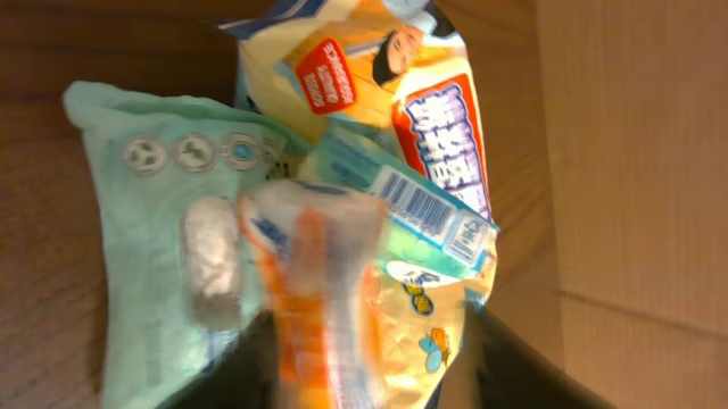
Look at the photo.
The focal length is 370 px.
1. farther from camera: the surface at x=68, y=210 than the surface at x=687, y=132? Yes or no?
No.
2. For this image, determine the depth of the surface at x=400, y=353. Give it in inches.
Roughly 6.0 in.
3. how far apart the surface at x=687, y=132 and the surface at x=254, y=42
Give it in inches.
Roughly 13.2 in.
4. What's the distance between the surface at x=647, y=317 and the surface at x=499, y=360 (inches)?
Roughly 15.2 in.
5. Out of the surface at x=597, y=337 and the surface at x=499, y=360, which is closer in?
The surface at x=499, y=360.
